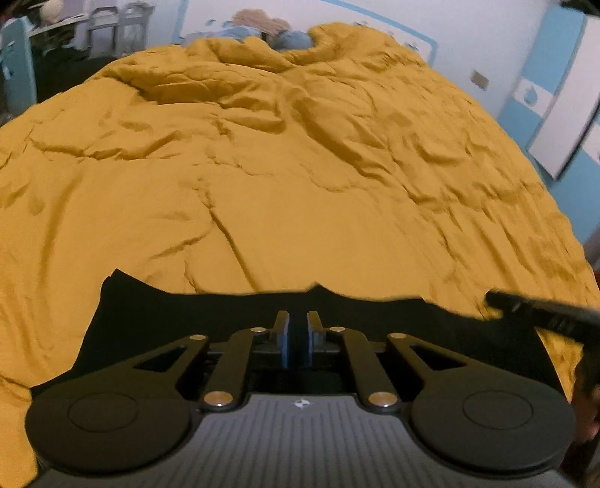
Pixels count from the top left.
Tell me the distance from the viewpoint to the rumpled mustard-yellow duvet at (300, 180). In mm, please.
around 391 mm
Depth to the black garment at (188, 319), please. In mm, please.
around 196 mm
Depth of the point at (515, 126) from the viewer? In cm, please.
around 149.7 cm
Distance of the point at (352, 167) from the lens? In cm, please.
around 46.2 cm
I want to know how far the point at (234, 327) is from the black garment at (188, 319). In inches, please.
around 1.4 in
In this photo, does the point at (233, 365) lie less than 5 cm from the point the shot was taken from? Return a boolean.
false
